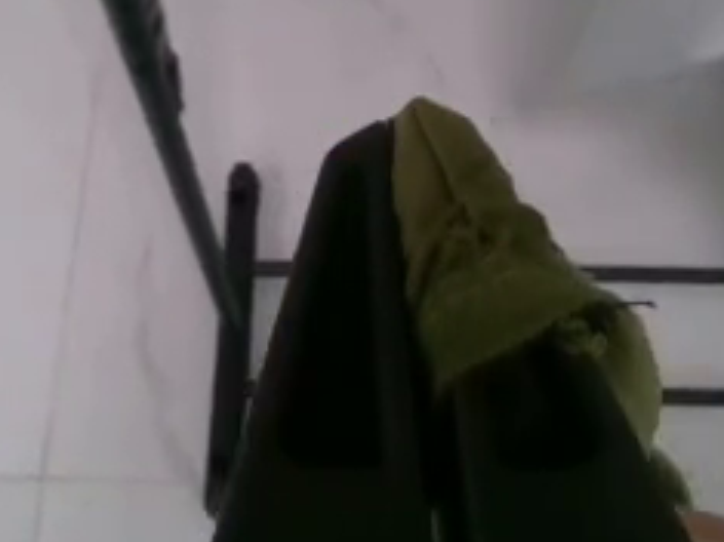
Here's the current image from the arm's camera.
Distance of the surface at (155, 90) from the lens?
Roughly 654 millimetres.
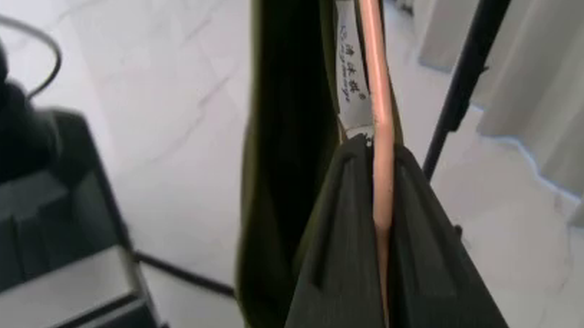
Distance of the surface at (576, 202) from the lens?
Roughly 1291 millimetres.
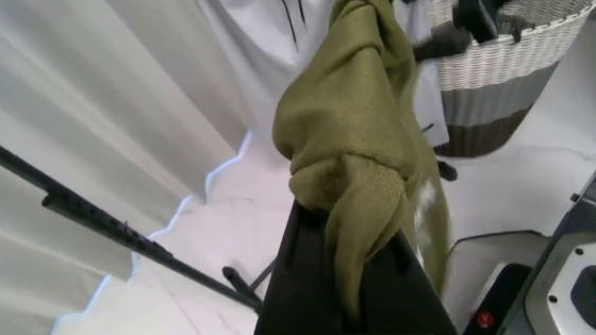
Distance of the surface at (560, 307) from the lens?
Roughly 326 millimetres.
